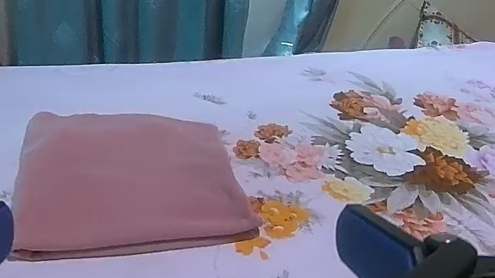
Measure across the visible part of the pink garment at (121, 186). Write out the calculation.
Physical size ≈ 24.5 cm
Edge pixels: (14, 186), (240, 186)
Size in pixels = 240 - 14 = 226 px
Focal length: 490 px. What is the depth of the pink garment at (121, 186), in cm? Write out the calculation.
Distance from the camera = focal length · physical size / size in pixels = 490 · 24.5 / 226 = 53.1 cm
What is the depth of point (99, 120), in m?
0.664
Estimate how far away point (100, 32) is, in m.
1.760
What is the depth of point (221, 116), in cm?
76.2
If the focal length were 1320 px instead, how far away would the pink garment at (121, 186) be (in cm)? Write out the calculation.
Distance from the camera = focal length · physical size / size in pixels = 1320 · 24.5 / 226 = 143.1 cm
